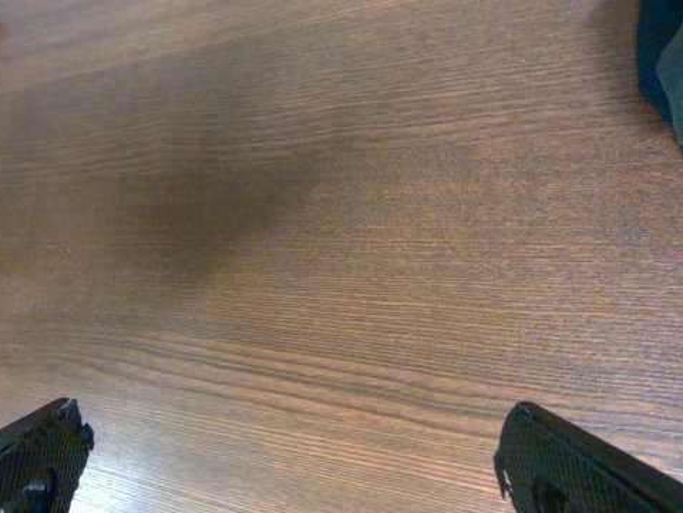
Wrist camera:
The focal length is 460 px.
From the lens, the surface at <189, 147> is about 14.1 inches away.
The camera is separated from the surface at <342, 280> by 11.7 inches.
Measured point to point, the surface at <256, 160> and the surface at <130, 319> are 6.2 inches apart.
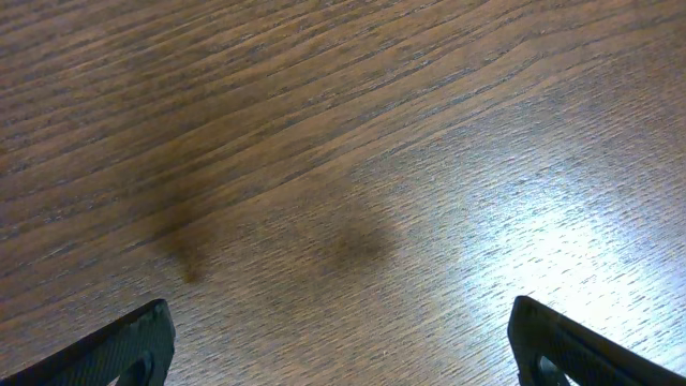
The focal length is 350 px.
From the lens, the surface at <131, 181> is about 4.1 inches away.
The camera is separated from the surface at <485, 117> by 4.8 inches.
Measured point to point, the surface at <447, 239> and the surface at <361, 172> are 1.6 inches apart.
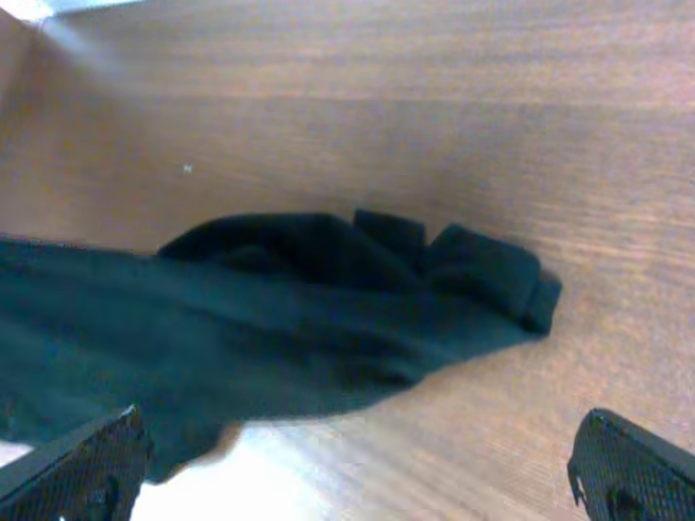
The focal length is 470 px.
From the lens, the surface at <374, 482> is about 11.1 inches away.
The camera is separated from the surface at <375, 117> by 14.9 inches.
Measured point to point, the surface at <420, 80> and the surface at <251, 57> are 8.2 inches apart.
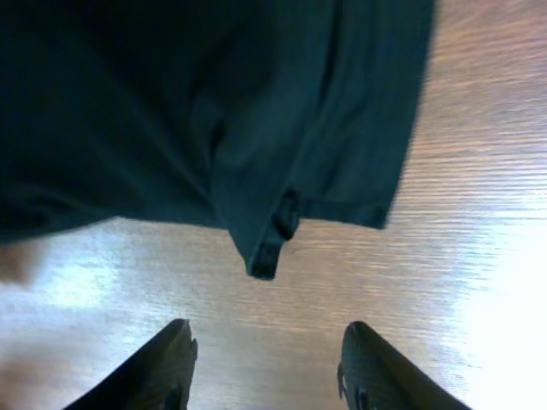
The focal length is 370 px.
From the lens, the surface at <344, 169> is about 7.8 inches away.
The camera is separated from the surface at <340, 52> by 7.1 inches.
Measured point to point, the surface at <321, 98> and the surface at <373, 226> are 2.9 inches apart.
